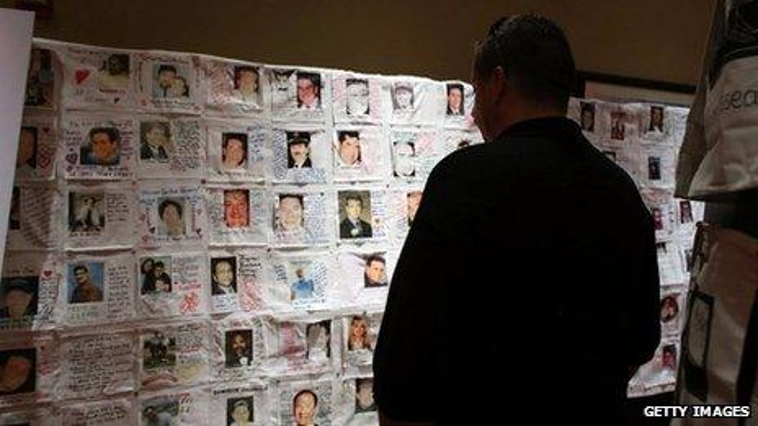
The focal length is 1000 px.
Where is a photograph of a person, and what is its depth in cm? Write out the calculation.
Pixel: (40, 79)
Endpoints: (38, 105), (41, 49)
Size in pixels = √((41 - 38)² + (105 - 49)²) = 56 px
True size ≈ 15.6 cm
Depth = focal length · true size / size in pixels = 1000 · 15.6 / 56 = 278.6 cm
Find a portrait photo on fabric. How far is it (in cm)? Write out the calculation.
Pixel: (355, 214)
Endpoints: (352, 191), (356, 237)
Size in pixels = √((356 - 352)² + (237 - 191)²) = 46 px
True size ≈ 15.2 cm
Depth = focal length · true size / size in pixels = 1000 · 15.2 / 46 = 330.4 cm
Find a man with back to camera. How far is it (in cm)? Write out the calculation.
Pixel: (521, 257)
Endpoints: (495, 420), (551, 22)
Size in pixels = √((551 - 495)² + (420 - 22)²) = 402 px
True size ≈ 85.8 cm
Depth = focal length · true size / size in pixels = 1000 · 85.8 / 402 = 213.4 cm
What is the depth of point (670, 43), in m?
4.618
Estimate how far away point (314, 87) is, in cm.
326.3
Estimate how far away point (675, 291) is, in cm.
409.0
